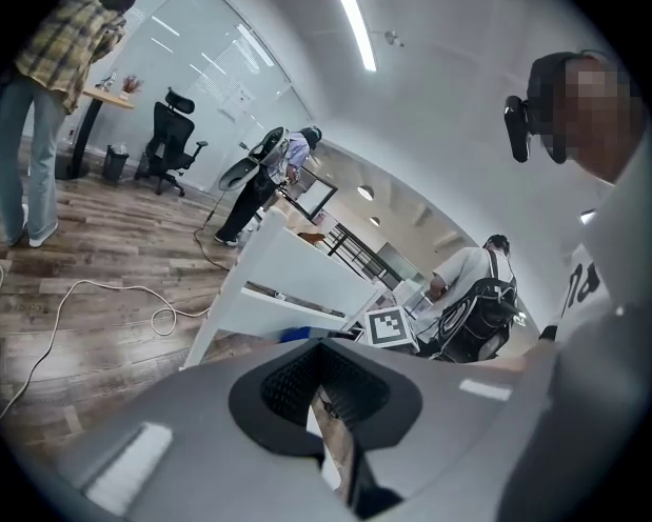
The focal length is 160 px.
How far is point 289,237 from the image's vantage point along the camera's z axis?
231 millimetres

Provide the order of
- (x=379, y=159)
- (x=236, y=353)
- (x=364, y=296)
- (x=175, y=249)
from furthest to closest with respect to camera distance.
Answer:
(x=379, y=159) → (x=175, y=249) → (x=236, y=353) → (x=364, y=296)

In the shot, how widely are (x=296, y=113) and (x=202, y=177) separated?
2.040m

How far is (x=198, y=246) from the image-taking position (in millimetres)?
1207

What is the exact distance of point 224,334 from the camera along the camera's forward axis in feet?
2.722

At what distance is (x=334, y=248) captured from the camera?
2.646 metres

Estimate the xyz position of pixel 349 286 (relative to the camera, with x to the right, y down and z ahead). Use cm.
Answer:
(5.3, 5.9, 35.8)

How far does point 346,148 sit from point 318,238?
1828mm

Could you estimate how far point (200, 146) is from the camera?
1.290 meters

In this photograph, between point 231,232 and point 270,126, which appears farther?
point 270,126

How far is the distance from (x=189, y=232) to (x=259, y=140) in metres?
2.090

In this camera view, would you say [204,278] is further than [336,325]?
Yes

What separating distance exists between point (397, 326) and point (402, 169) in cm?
279.5

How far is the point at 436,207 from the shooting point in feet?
6.796

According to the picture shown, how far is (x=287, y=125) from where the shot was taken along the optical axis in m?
2.366

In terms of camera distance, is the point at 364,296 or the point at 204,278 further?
the point at 204,278

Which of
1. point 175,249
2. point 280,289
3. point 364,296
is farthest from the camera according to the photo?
point 175,249

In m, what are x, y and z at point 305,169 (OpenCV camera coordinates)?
(-0.264, -1.245, 1.980)

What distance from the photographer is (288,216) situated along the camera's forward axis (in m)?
1.648

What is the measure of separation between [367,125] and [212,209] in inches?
121.90

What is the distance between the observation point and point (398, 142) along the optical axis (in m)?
2.262

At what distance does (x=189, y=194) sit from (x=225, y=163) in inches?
32.83

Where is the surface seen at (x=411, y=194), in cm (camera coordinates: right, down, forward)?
(138.8, -108.0, 230.9)
